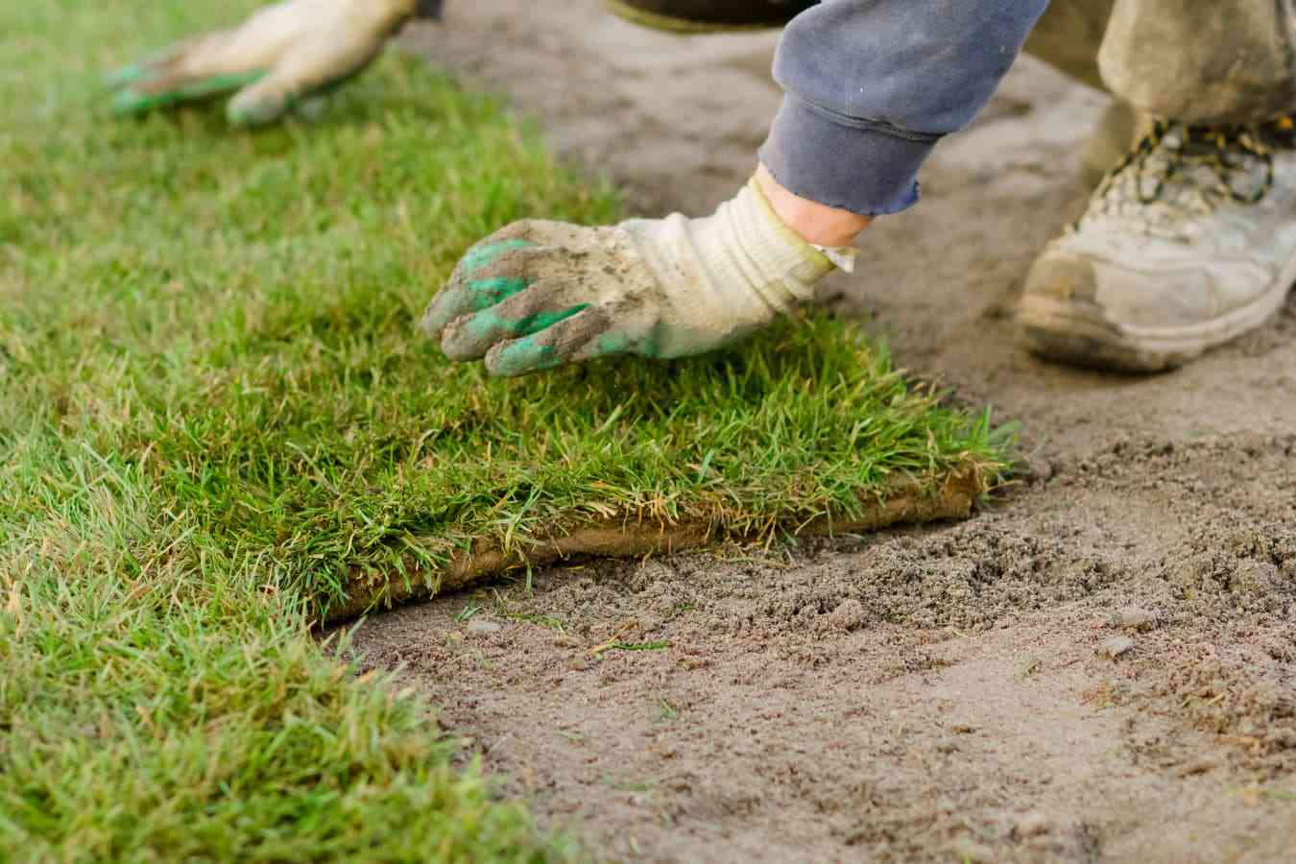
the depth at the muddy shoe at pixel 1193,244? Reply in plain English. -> Maybe 40.7 inches.
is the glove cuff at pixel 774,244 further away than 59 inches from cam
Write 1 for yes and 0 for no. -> 0
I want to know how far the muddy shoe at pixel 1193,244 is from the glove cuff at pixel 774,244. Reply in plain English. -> Close to 11.8 inches.
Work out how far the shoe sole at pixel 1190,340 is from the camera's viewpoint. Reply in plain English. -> 40.3 inches, roughly.
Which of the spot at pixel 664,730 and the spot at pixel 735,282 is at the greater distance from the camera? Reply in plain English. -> the spot at pixel 735,282
